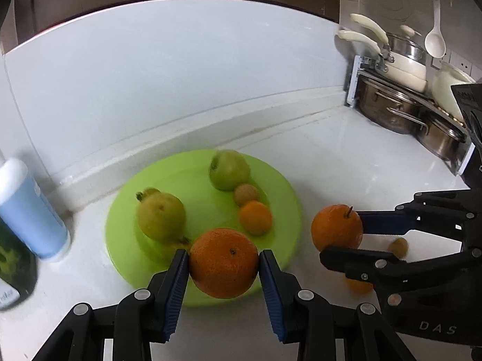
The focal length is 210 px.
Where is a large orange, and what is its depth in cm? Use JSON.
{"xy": [224, 263], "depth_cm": 10.5}
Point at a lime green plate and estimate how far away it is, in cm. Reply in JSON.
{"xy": [191, 176], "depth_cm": 28.6}
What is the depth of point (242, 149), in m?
0.34
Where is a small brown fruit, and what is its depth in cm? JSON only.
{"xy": [399, 246], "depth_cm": 17.5}
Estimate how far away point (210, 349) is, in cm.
14.5
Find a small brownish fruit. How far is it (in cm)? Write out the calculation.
Position in the image: (246, 193)
Opposite edges: (233, 197), (259, 190)
Span in the image = sqrt((259 - 233)**2 + (197 - 190)**2) = 27 px
True span ~ 3.0 cm
Distance from the camera = focal length * true span / span in the image = 210 * 3.0 / 27 = 23.3 cm
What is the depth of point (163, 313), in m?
0.07
